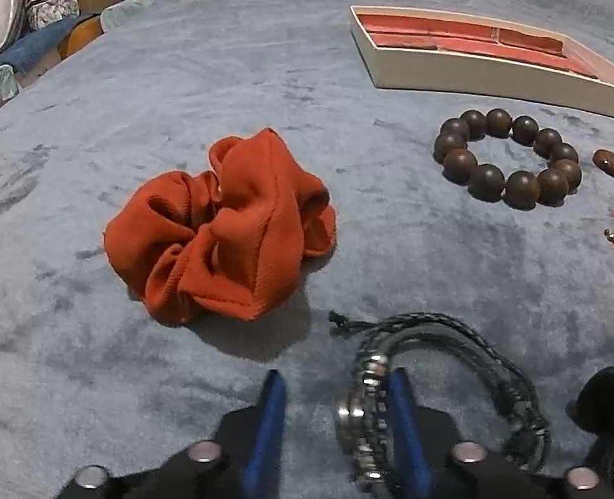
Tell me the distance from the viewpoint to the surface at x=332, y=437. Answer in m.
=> About 0.109 metres.
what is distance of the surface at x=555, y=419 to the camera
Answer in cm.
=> About 10.3 centimetres.
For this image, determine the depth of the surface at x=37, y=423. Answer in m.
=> About 0.108 metres.
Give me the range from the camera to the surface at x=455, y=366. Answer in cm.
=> About 12.2 centimetres.
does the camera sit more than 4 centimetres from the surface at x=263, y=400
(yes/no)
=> Yes.
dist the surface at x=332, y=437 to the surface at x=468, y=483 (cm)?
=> About 5.5 centimetres.
